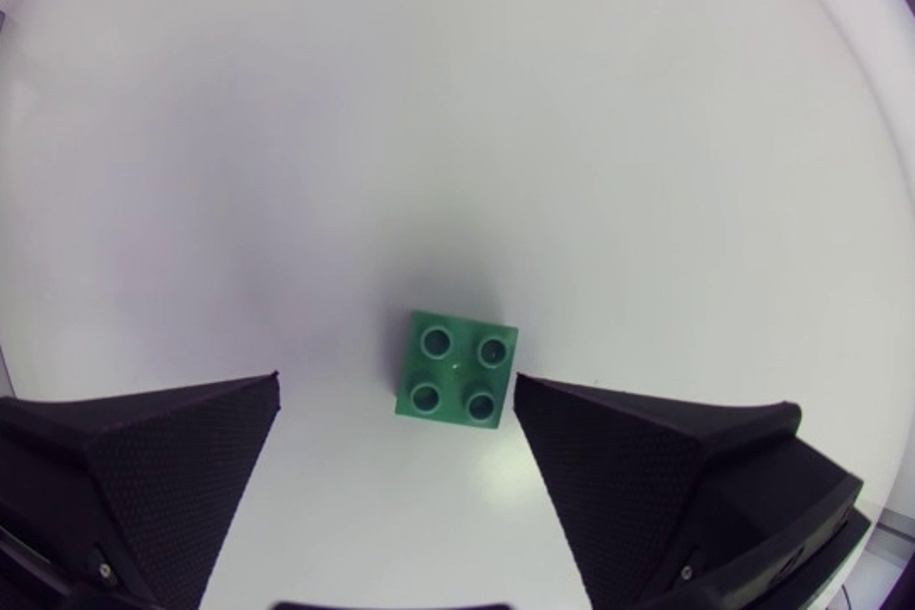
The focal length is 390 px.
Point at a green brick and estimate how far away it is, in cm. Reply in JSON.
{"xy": [456, 366], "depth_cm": 11.6}
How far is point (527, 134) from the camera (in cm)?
13.1
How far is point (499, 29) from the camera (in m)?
0.134
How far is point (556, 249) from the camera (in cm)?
12.9
